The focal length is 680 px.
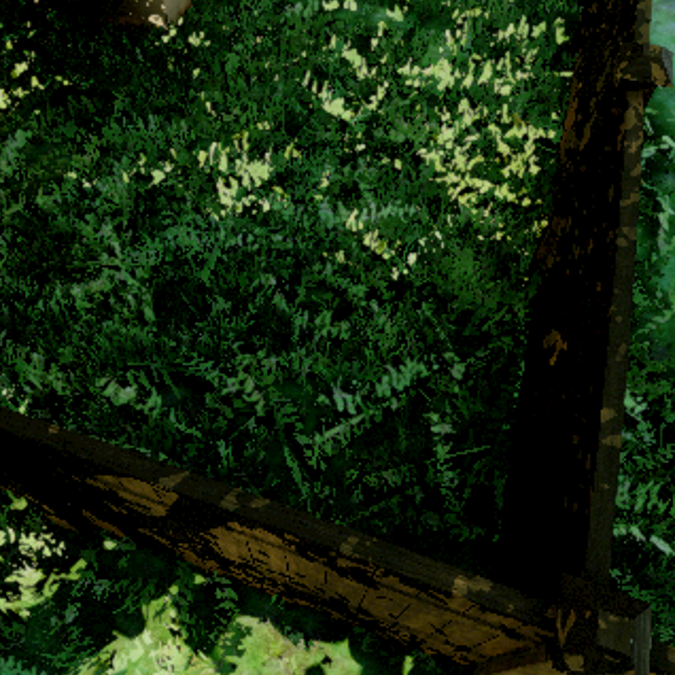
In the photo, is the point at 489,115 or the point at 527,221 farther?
the point at 489,115

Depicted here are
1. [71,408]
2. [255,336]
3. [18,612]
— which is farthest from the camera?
[255,336]

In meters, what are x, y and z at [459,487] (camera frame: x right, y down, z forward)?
(0.92, 1.10, 5.56)

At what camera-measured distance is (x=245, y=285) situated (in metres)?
6.27

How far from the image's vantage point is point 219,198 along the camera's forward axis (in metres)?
6.74

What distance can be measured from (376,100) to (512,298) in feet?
9.17

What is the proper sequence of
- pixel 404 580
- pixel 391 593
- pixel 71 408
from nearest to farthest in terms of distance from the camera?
pixel 404 580 → pixel 391 593 → pixel 71 408

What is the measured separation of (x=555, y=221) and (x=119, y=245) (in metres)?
4.00

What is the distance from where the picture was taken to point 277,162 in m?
6.85

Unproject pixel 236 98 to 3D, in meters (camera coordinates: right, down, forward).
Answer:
(-1.14, -2.71, 7.26)

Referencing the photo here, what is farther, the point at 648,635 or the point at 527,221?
the point at 527,221

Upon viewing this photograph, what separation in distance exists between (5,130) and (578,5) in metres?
7.15

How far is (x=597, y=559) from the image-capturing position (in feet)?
10.1

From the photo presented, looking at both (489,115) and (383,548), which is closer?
(383,548)

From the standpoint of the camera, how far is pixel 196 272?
6.18 meters

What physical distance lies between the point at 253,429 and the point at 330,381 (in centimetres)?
74

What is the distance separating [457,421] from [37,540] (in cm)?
337

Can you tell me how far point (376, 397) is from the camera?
571cm

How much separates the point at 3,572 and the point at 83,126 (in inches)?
176

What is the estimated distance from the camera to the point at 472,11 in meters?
8.04

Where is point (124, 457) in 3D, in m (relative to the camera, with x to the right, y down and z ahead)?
(-0.98, 0.52, 3.13)

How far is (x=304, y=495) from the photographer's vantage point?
5.42 m

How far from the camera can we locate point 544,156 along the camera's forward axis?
7033 mm
